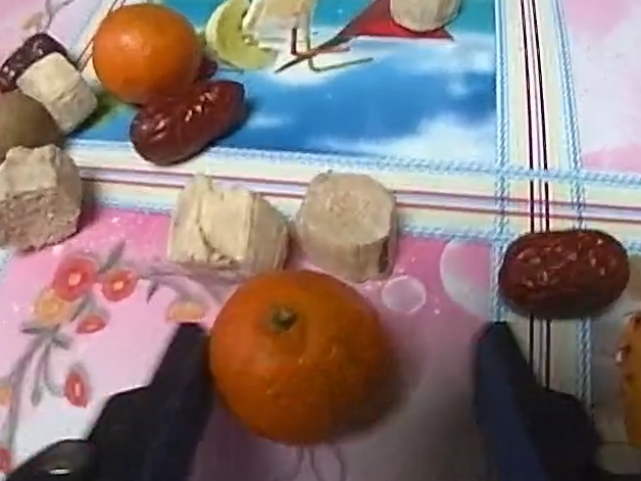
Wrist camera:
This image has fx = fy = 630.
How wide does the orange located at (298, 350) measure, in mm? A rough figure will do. about 31 millimetres
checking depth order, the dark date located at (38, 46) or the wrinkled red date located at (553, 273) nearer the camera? the wrinkled red date
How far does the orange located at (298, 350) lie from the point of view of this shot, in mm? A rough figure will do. about 100 millimetres
